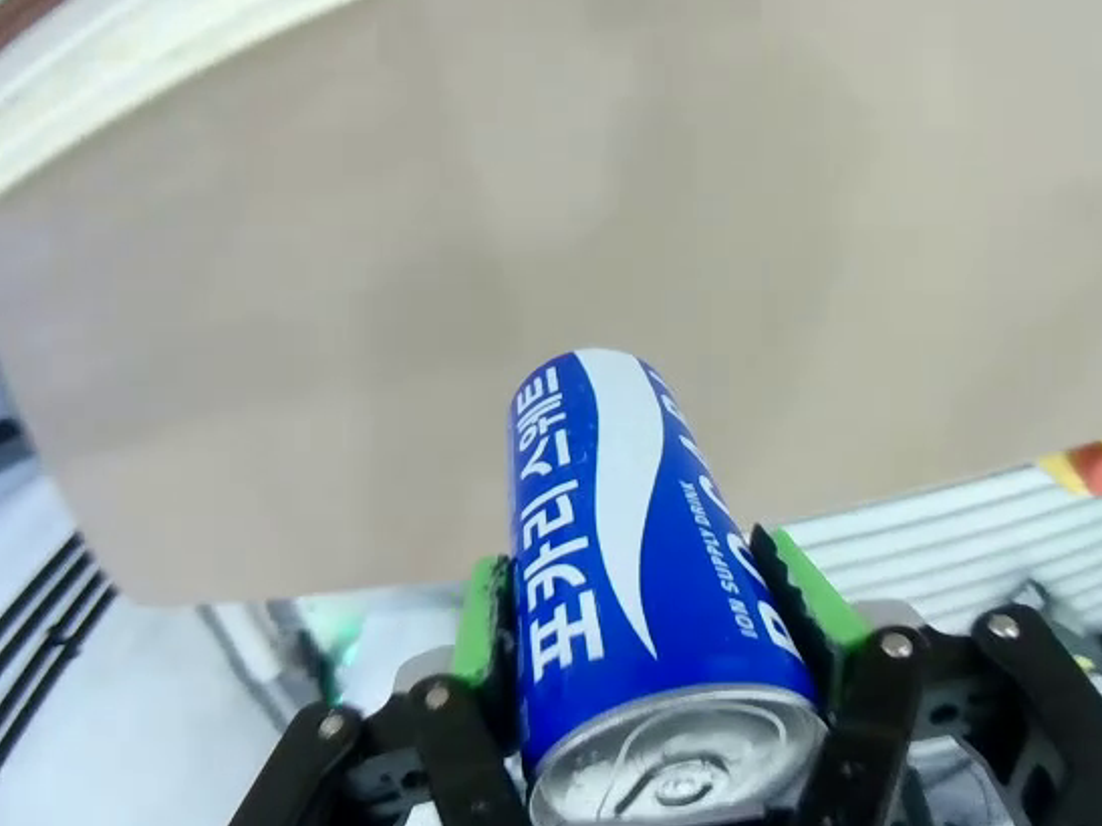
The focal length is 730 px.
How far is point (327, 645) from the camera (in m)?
0.656
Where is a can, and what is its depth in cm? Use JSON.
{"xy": [665, 677], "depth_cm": 10.1}
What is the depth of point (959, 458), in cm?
41.1
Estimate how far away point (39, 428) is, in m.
0.428
